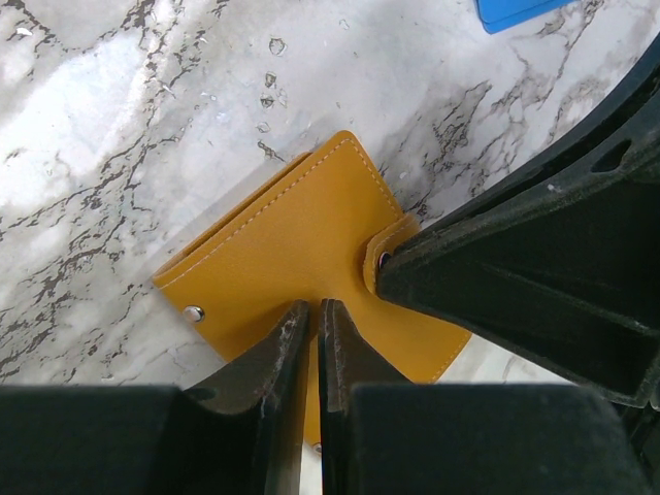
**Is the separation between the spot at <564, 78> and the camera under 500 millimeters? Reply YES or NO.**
YES

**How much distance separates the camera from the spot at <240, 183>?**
approx. 153 millimeters

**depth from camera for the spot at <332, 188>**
approx. 152 millimeters

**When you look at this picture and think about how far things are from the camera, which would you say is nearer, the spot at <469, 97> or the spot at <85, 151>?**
the spot at <85, 151>

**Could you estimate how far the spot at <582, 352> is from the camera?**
approx. 123 millimeters

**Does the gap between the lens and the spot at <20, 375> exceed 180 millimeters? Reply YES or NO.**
NO

